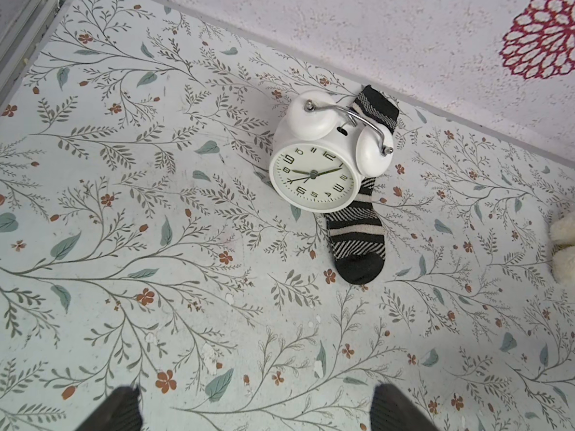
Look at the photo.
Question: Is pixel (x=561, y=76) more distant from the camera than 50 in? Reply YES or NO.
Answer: NO

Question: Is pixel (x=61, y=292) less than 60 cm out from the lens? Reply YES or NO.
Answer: YES

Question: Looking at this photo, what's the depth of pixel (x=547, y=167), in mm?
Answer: 630 mm

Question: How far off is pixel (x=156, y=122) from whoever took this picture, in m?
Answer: 0.383 m

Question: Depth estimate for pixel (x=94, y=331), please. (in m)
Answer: 0.280 m

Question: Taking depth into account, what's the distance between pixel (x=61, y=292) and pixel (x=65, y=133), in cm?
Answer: 16.5 cm

